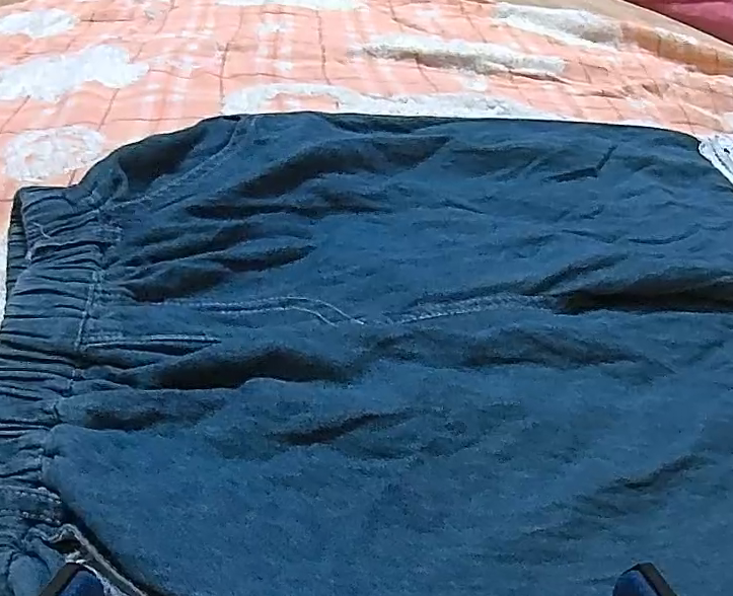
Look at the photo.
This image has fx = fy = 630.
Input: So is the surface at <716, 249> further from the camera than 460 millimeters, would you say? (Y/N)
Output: N.
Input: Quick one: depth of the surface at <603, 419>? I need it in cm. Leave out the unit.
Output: 21.5
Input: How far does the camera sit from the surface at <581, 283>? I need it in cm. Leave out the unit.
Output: 25.8
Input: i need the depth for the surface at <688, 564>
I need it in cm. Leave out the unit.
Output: 17.3
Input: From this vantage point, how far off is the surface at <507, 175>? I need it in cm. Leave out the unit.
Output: 34.8
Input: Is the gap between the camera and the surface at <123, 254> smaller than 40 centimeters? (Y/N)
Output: Y.
